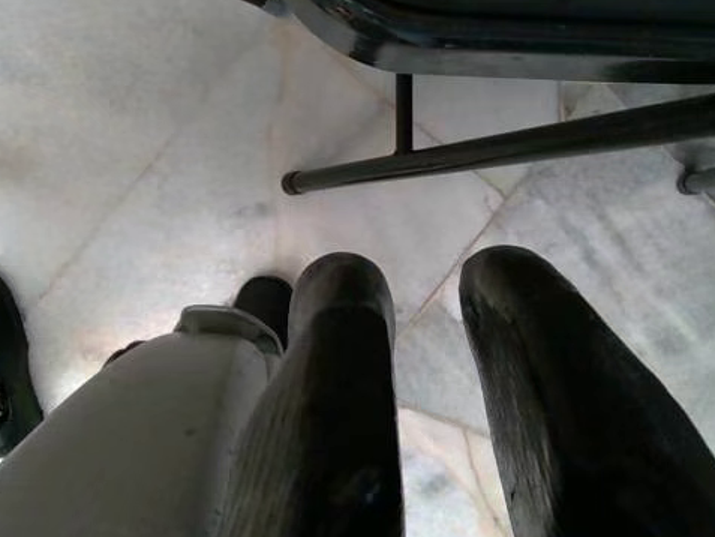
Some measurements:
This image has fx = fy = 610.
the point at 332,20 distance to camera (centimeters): 21
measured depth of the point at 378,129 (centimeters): 62
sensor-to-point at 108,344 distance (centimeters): 62
